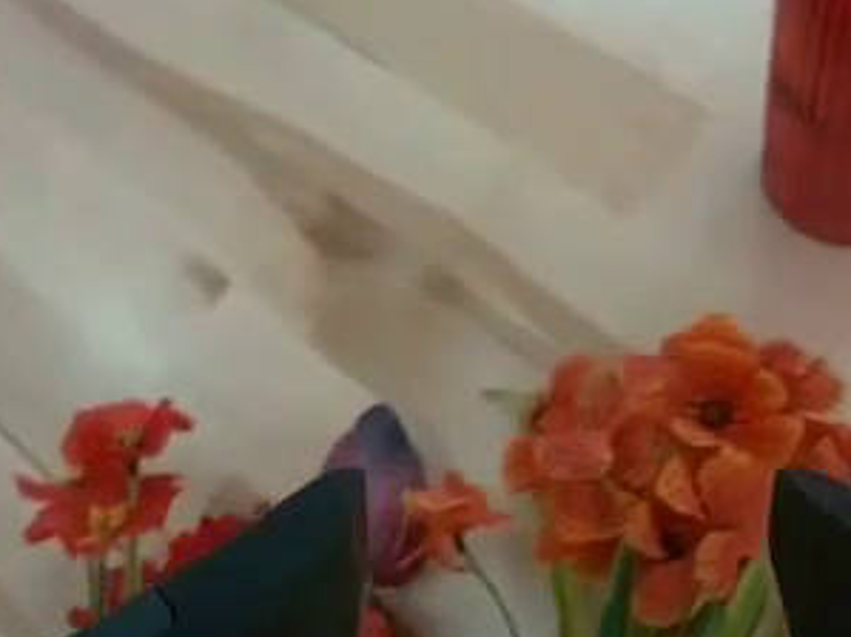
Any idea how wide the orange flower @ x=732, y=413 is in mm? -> approx. 24 mm
